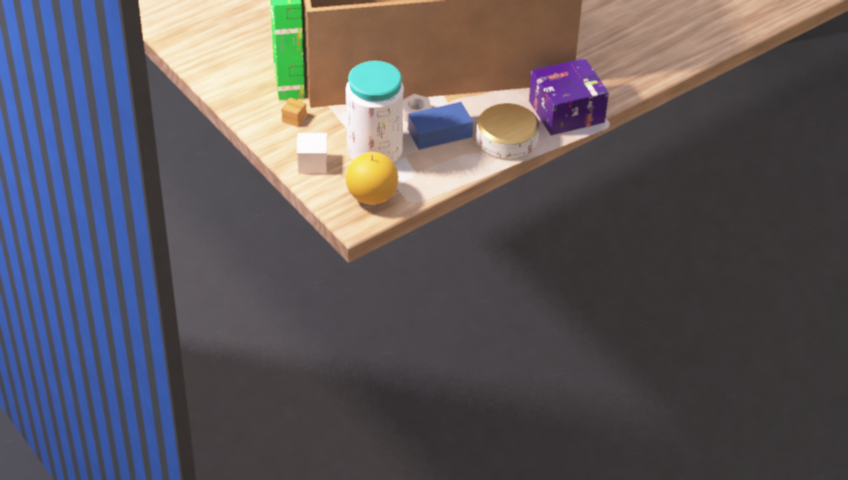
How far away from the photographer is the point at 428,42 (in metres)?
2.350

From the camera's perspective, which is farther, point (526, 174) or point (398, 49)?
point (526, 174)

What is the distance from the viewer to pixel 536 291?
330.6cm

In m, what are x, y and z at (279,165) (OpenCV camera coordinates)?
(-0.196, -0.101, 2.314)

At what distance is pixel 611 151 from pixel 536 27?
1.261 metres

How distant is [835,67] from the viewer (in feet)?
12.502

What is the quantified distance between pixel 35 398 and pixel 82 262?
2.149ft

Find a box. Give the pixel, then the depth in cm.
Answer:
(568, 96), 234.0 cm

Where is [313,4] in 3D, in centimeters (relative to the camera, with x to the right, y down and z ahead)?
(-16.6, -35.4, 256.2)

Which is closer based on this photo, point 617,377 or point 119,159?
point 119,159

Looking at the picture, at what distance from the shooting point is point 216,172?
3.523 m

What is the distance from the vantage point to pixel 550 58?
2407 mm

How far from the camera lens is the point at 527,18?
2.349 m

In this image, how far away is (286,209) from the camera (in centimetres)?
345.1

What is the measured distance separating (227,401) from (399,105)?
1018 millimetres

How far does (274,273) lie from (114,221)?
50.90 inches

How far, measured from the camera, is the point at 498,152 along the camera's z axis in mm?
2322

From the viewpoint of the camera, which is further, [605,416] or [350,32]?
[605,416]
